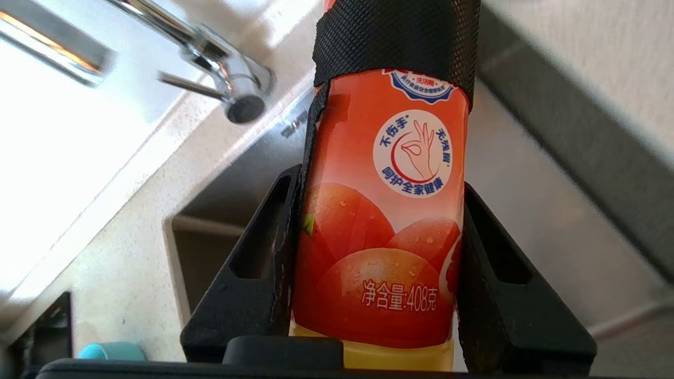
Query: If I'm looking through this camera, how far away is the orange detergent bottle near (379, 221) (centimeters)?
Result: 9.1 centimeters
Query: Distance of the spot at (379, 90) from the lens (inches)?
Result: 3.9 inches
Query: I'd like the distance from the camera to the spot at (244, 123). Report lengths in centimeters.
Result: 40.2 centimeters
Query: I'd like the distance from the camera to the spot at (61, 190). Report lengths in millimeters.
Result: 494 millimeters
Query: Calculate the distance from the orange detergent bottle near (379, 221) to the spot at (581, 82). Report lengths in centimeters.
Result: 26.7 centimeters
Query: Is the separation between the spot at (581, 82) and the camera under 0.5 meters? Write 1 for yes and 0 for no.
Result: 1
